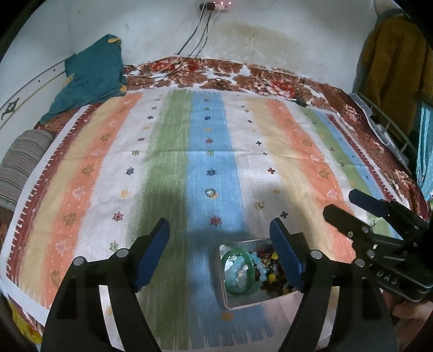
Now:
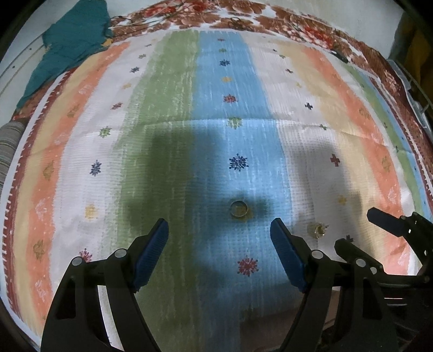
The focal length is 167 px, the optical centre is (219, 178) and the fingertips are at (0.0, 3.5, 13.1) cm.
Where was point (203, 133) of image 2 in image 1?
[193, 158]
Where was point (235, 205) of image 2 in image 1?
[209, 191]
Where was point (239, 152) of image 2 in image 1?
[212, 167]
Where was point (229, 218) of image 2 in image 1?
[206, 197]
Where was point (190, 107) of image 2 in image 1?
[186, 144]
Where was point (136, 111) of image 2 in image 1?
[154, 144]
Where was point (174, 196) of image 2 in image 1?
[177, 185]
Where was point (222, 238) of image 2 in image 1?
[202, 206]
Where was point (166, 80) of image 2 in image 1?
[172, 127]
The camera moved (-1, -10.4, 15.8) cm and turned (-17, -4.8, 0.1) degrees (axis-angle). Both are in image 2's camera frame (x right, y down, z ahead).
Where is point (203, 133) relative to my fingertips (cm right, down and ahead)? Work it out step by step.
In image 1: (193, 158)
Lens distortion: small
Corrected for the turn = (193, 158) rotated by (17, 4.8, -0.1) degrees = (206, 105)
Disparity in y = 105 - 133 = -28 px
Pixels from centre = 105 - 178 = -73 px
Depth = (focal length · move down - pixels from centre · move ahead) / disparity = (167 · (-10.4) - (-73) · 15.8) / (-28) = (-1736.8 - (-1153.4)) / (-28) = -583.4 / (-28) = 20.8 cm
Right of the camera ≈ -2.1 cm
Down from the camera ≈ -5.8 cm
Offset = (right, down, depth) - fingertips = (-2.1, -5.8, 20.8) - (0.0, 3.5, 13.1) = (-2.1, -9.3, 7.7) cm
If I closed now, would that point be between the fingertips? no
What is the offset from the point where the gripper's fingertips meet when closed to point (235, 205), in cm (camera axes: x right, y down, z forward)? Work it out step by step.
In image 1: (209, 191)
Lens distortion: small
Corrected for the turn = (209, 191) rotated by (17, 4.8, -0.1) degrees = (223, 141)
Disparity in y = 141 - 205 = -64 px
Pixels from centre = 141 - 178 = -37 px
Depth = (focal length · move down - pixels from centre · move ahead) / disparity = (167 · (-10.4) - (-37) · 15.8) / (-64) = (-1736.8 - (-584.6)) / (-64) = -1152.2 / (-64) = 18.0 cm
Right of the camera = (x - centre x) · depth / focal length = (235 - 219) · 18.0 / 167 = 1.7 cm
Down from the camera = (y - centre y) · depth / focal length = (205 - 178) · 18.0 / 167 = 2.9 cm
Offset = (right, down, depth) - fingertips = (1.7, 2.9, 18.0) - (0.0, 3.5, 13.1) = (1.7, -0.6, 4.9) cm
If I closed now, would that point be between the fingertips? no
